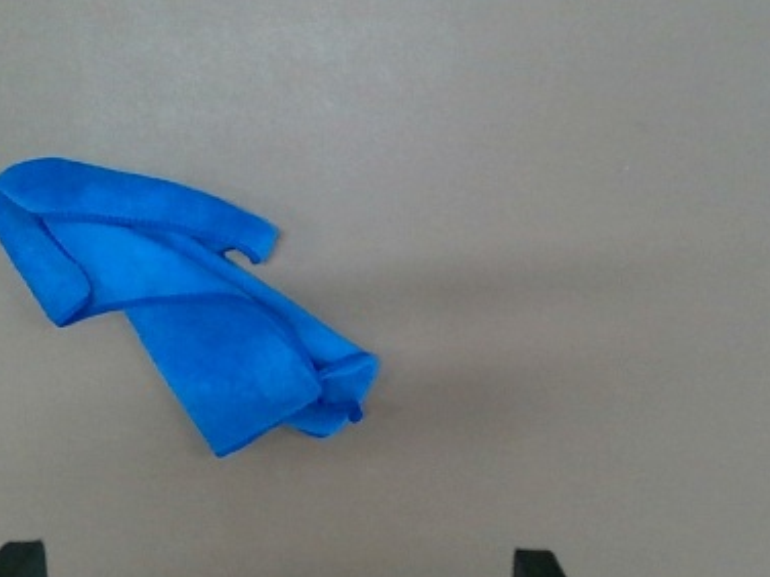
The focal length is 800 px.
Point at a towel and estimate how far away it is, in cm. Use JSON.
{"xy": [99, 240], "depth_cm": 51.4}
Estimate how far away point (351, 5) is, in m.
0.513
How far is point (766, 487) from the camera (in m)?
0.572
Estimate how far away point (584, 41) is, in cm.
52.0
